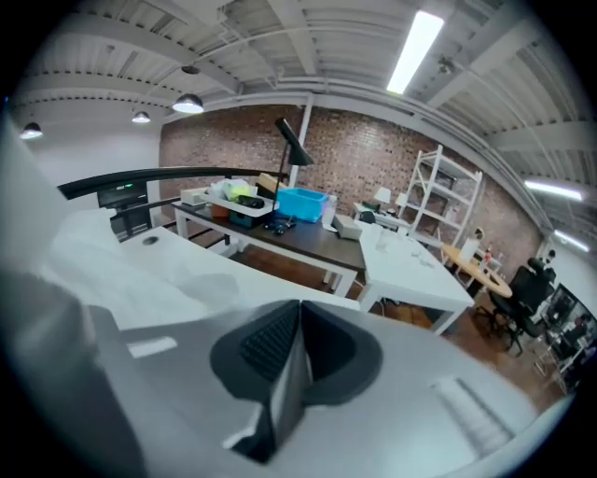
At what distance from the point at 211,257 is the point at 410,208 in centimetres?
297.4

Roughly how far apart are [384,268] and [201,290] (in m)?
0.631

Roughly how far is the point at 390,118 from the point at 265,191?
2.607 m

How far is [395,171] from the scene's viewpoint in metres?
2.100

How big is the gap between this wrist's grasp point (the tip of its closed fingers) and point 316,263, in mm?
479

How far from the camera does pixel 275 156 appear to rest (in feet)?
8.610

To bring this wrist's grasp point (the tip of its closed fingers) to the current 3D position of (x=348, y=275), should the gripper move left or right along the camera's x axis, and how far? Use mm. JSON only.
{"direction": "right", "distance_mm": 208}

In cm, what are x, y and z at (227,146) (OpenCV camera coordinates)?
(-173.4, -204.4, 282.0)

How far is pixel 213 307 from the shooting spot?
0.243m

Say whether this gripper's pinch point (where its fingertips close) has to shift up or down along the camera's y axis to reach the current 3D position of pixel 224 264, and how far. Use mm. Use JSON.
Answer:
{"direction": "down", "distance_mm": 40}

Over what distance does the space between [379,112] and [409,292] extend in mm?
2875

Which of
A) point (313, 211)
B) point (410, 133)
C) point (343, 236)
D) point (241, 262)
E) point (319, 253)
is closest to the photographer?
point (319, 253)

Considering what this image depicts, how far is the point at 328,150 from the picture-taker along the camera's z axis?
232.5 cm

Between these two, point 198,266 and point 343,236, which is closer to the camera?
point 198,266

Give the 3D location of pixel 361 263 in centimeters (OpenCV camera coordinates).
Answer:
(25.2, 13.0, 54.5)

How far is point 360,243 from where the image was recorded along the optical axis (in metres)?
0.716

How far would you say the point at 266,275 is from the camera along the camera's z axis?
36.9 cm

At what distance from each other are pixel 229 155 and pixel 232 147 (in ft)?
0.722

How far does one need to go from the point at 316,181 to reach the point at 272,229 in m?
2.160

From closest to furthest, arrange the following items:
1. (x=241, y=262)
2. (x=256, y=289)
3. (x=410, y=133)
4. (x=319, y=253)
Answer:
1. (x=256, y=289)
2. (x=319, y=253)
3. (x=241, y=262)
4. (x=410, y=133)

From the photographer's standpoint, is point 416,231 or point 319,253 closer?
point 319,253

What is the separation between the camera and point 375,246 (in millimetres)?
702

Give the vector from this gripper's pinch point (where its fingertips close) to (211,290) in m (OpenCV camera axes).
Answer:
(-0.197, 0.082, 0.172)

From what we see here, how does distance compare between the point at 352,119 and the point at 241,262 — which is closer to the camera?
the point at 241,262

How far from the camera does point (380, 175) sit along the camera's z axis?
2207mm

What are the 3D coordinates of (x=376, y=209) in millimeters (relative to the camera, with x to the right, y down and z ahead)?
(1048, -311, 1788)

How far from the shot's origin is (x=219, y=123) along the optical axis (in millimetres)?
2682
